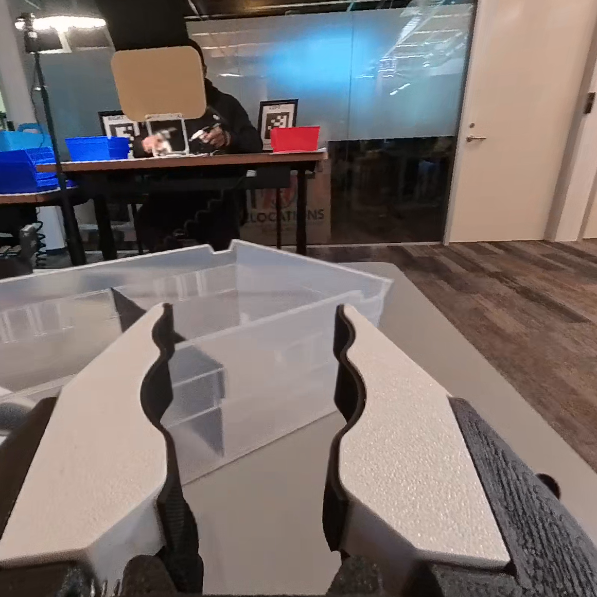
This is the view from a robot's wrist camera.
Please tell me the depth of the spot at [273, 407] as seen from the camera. 0.273 m
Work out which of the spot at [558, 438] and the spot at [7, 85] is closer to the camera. the spot at [558, 438]
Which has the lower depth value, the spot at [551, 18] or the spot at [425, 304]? the spot at [425, 304]
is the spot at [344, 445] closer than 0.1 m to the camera yes
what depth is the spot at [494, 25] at 3.700 m
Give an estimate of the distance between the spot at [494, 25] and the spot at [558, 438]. 4.234 m
